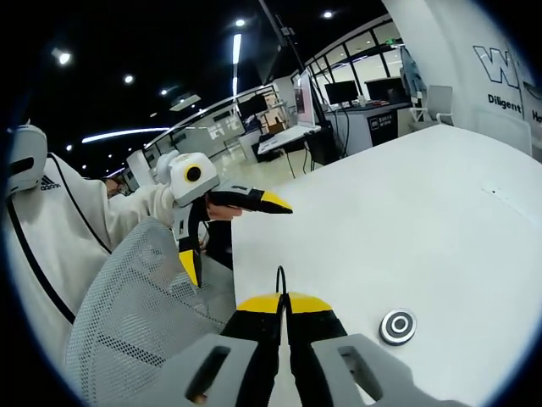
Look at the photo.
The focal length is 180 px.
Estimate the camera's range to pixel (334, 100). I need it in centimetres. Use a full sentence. From where the picture was taken, pixel (334, 100) is about 224.2 centimetres away.
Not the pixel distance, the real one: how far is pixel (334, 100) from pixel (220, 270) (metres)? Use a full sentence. The direct distance between pixel (334, 100) and pixel (220, 270) works out to 2.745 metres.
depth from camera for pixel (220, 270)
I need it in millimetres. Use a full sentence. Pixel (220, 270) is at a depth of 310 millimetres.
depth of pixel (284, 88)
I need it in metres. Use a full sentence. Pixel (284, 88) appears at a camera distance of 4.846 metres.
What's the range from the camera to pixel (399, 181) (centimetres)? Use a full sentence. Pixel (399, 181) appears at a camera distance of 36.2 centimetres.
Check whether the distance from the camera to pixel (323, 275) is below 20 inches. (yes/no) yes
